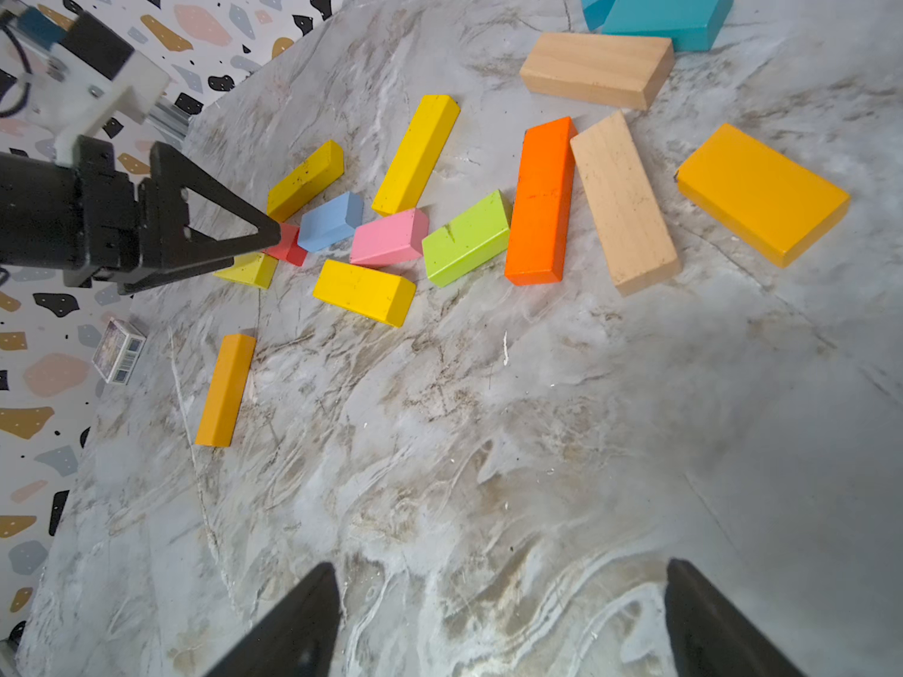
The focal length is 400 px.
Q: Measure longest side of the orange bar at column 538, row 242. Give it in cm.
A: 9.1 cm.
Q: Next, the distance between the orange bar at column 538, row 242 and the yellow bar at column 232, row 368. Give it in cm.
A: 28.8 cm.
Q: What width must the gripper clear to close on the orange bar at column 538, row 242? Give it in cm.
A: 3.1 cm.
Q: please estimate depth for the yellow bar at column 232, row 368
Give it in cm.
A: 34.1 cm.
